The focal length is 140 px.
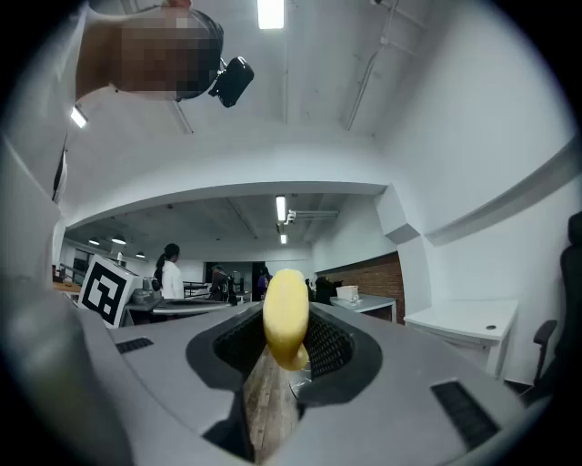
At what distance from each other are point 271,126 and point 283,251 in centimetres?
519.4

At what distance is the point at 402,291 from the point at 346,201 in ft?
7.002

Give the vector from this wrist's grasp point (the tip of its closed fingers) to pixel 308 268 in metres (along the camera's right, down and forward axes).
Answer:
(0.855, 1.471, 5.957)

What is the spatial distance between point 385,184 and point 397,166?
312 millimetres

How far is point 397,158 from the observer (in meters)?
1.281

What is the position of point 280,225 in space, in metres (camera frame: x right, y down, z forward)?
(-0.278, -0.267, 4.030)

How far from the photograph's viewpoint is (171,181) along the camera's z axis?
1297 millimetres

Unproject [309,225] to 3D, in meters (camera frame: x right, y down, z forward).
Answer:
(0.714, -0.328, 4.924)

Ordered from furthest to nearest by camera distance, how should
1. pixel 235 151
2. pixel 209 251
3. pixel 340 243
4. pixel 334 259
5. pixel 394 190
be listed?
pixel 209 251
pixel 334 259
pixel 340 243
pixel 235 151
pixel 394 190

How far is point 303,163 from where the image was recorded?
1.389m

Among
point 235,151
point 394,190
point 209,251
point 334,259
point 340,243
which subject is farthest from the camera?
point 209,251

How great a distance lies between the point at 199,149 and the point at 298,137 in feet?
4.282

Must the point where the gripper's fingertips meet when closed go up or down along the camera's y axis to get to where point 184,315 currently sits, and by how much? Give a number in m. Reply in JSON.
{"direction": "down", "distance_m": 0.040}

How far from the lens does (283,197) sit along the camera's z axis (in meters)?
2.785

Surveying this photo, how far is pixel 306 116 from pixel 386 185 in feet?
4.798

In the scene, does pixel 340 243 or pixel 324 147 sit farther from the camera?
pixel 340 243

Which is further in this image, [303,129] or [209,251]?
[209,251]

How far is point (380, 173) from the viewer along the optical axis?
55.60 inches

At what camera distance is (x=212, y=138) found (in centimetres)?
150.8

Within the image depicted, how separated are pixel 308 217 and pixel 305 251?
303.5cm

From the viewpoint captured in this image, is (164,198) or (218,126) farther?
(218,126)

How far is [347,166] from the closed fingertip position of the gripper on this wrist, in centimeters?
168.8

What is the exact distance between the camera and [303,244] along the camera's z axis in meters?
6.414

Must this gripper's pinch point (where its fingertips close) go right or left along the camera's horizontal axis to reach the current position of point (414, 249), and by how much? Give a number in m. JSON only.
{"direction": "right", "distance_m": 1.331}

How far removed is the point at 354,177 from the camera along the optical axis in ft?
4.483

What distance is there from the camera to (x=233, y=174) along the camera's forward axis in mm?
1323

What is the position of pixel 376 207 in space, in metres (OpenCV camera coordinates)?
(1.144, -0.359, 1.613)
